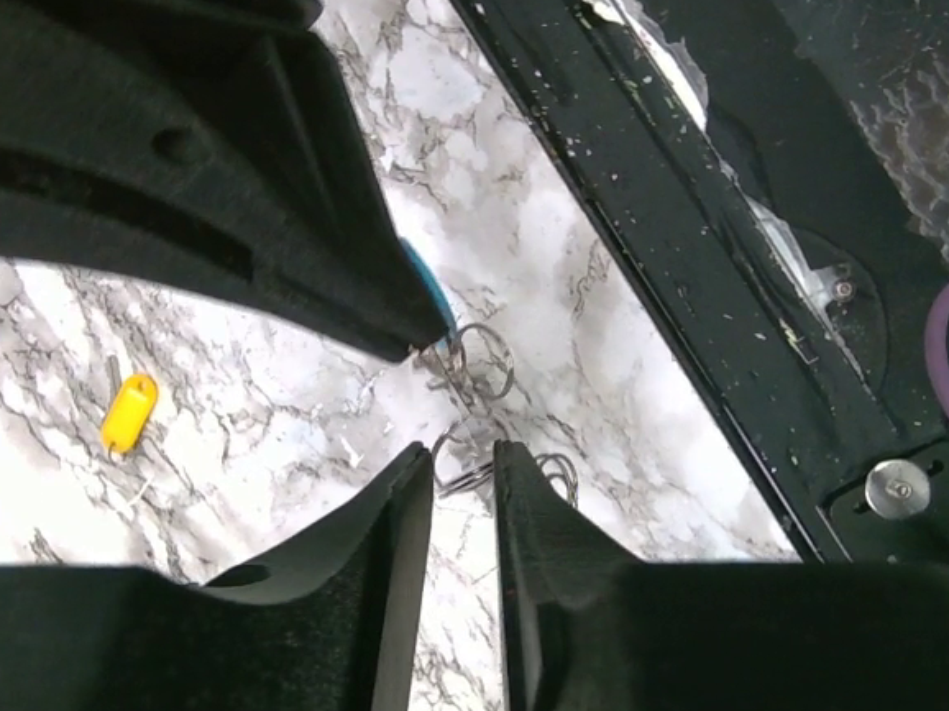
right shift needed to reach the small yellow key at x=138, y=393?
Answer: No.
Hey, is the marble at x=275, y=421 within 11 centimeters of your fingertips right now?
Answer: No.
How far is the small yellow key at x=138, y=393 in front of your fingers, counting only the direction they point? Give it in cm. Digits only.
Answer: 15.1
